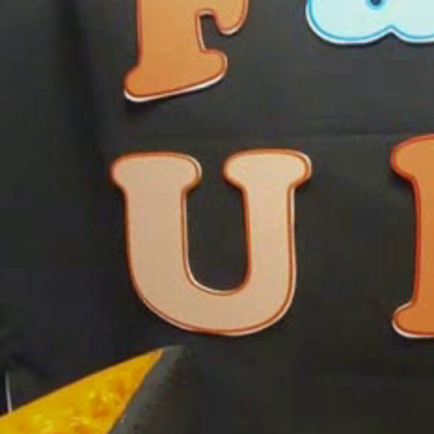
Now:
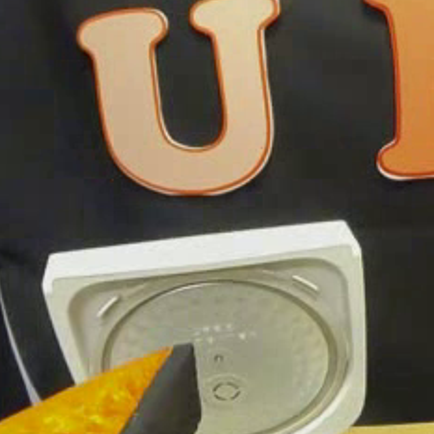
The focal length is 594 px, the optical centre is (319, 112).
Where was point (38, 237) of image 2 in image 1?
[53, 349]
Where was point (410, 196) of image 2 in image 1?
[421, 351]
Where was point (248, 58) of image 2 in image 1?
[277, 214]
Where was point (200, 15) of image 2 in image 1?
[233, 169]
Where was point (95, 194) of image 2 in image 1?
[114, 319]
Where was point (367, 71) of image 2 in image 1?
[391, 236]
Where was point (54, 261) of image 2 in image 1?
hidden
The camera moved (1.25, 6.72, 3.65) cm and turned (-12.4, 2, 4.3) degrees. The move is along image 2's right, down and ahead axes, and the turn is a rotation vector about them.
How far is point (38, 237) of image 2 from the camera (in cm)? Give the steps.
Match in image 1: (53, 349)
Lens distortion: too large to triangulate
Estimated depth ≈ 97.6 cm
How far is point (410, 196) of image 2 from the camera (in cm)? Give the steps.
Match in image 1: (421, 351)
Lens distortion: too large to triangulate
Estimated depth ≈ 78.7 cm
